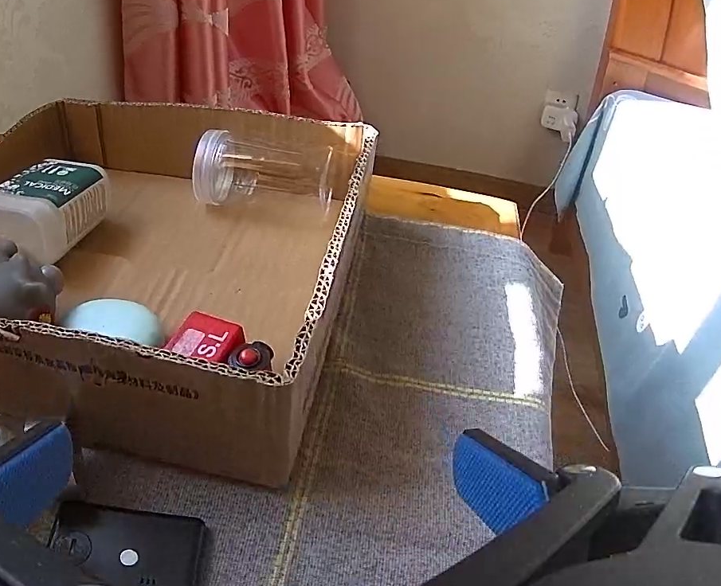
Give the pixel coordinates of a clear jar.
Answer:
(264, 167)

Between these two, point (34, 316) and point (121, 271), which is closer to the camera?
point (34, 316)

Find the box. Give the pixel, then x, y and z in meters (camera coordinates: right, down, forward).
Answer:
[124,383], at (-0.093, 0.037, 0.222)

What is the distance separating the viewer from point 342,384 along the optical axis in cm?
31.6

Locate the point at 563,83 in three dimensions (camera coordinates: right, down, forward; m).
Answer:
(0.522, -0.515, 1.362)

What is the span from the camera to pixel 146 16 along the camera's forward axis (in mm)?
802

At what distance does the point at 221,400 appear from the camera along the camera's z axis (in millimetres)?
219

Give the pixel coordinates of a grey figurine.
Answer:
[14, 288]

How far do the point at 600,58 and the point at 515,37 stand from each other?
224mm

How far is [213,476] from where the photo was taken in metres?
0.261

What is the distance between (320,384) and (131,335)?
10.4 cm

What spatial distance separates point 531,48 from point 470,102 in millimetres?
212

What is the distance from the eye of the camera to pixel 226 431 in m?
0.232

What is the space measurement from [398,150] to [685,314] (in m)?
0.952

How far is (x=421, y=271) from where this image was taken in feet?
1.321

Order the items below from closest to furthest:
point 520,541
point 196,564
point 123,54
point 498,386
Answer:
point 520,541, point 196,564, point 498,386, point 123,54

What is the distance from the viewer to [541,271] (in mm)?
444

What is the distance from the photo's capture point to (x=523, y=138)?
1.466m

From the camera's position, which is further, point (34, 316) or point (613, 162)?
point (613, 162)

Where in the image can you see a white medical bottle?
[42, 208]

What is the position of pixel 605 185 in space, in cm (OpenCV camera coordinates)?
(50.1, -21.2, 111.9)
